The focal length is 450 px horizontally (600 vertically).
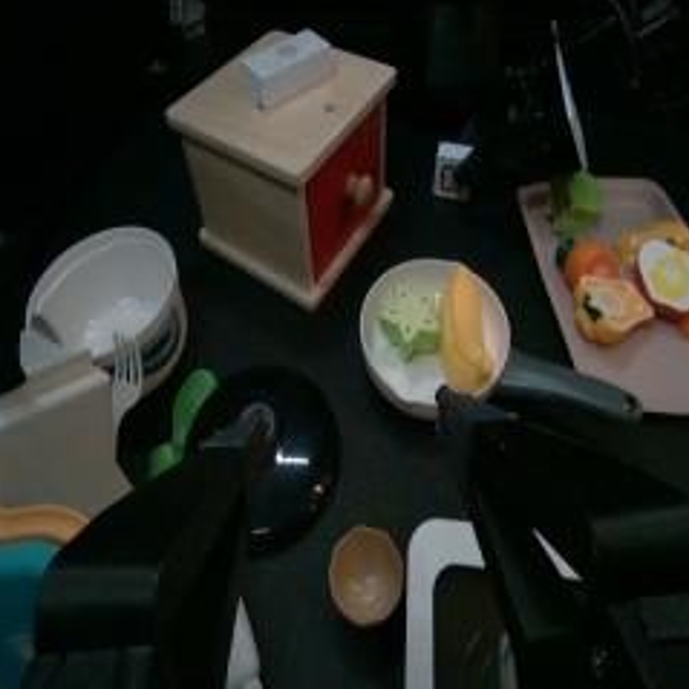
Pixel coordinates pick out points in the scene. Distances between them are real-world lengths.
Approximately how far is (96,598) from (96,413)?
0.195m

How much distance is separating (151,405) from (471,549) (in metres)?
0.259

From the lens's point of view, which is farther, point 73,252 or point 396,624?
point 73,252

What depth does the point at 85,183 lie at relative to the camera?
0.533 m

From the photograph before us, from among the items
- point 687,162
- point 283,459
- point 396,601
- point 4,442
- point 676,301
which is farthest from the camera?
point 687,162

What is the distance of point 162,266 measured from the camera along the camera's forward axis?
389mm

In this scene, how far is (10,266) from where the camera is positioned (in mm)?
185

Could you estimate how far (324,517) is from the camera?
1.030 ft

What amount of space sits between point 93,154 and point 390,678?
21.68 inches

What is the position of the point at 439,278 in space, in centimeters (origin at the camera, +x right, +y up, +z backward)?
(8.3, 4.3, -39.4)

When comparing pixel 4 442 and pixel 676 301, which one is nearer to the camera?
pixel 4 442

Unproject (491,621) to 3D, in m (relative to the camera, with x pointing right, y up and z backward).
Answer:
(0.080, -0.113, -0.245)

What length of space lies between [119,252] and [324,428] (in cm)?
22.3

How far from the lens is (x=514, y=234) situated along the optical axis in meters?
0.458

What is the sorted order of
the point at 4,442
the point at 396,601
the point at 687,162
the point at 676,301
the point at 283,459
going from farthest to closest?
the point at 687,162 > the point at 676,301 > the point at 283,459 > the point at 396,601 > the point at 4,442

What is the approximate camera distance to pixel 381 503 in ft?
1.042

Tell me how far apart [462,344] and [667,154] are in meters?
0.372

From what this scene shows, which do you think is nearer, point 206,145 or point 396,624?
point 396,624

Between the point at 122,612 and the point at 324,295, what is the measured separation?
35.6cm

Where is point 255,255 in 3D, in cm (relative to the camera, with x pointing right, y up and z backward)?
(-8.5, 6.4, -43.1)

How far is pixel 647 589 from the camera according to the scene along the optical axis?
7.2 cm

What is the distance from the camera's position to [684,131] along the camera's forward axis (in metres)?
0.541

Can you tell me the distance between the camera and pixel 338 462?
1.085ft
